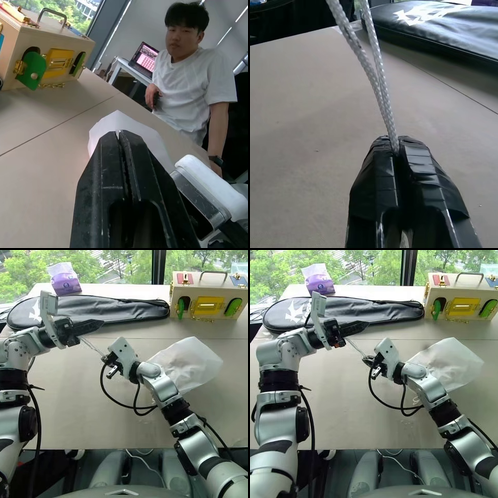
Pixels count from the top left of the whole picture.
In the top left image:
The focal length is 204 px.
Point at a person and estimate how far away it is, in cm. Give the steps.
Location: (191, 83)
Opposite edges: (152, 78), (236, 95)
Size in pixels = √((236 − 152)² + (95 − 78)²) = 86 px
True size ≈ 44.5 cm
Distance from the camera = focal length × true size ÷ size in pixels = 204 × 44.5 ÷ 86 = 105.6 cm
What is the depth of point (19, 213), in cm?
22.8
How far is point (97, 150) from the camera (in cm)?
7.7
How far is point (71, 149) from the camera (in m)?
0.362
